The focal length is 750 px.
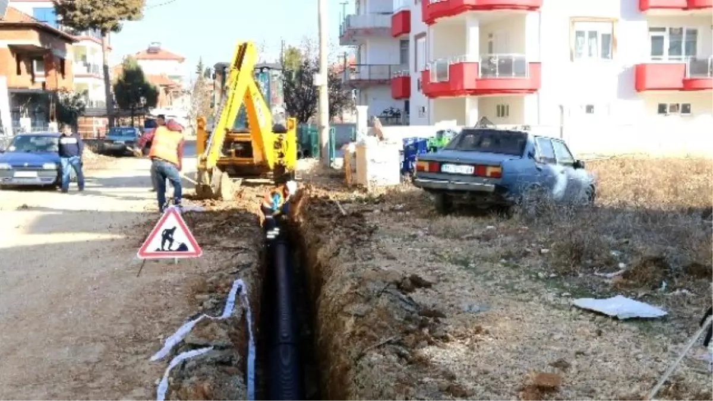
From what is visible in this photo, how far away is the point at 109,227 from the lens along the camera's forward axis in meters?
12.2

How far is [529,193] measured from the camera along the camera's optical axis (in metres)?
11.8

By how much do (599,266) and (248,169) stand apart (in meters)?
9.63

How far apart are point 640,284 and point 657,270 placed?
0.39 metres

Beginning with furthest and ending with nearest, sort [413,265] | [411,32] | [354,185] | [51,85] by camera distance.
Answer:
[51,85] → [411,32] → [354,185] → [413,265]

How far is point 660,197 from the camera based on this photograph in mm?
14148

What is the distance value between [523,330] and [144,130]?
118 ft

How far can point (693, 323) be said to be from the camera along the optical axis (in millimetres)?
6477

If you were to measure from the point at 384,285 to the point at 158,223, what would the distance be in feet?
8.37

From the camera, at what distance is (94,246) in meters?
10.5

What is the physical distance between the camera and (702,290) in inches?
294

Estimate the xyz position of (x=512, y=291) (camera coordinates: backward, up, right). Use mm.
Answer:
(-7715, -936, 1595)

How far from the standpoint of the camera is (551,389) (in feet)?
16.4

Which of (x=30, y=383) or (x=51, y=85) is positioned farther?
(x=51, y=85)

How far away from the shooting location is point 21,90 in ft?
139

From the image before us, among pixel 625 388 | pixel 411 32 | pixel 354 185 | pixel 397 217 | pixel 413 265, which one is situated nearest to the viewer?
pixel 625 388

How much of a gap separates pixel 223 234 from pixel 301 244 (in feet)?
7.12

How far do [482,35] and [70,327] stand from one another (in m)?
26.2

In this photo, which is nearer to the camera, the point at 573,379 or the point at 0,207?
the point at 573,379

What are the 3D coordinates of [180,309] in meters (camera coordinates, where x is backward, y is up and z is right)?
(-7.27, -1.05, -1.69)

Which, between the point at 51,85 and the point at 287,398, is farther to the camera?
the point at 51,85

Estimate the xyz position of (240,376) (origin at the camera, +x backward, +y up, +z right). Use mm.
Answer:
(-5828, -1359, -893)

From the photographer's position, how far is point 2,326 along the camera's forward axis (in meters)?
6.71
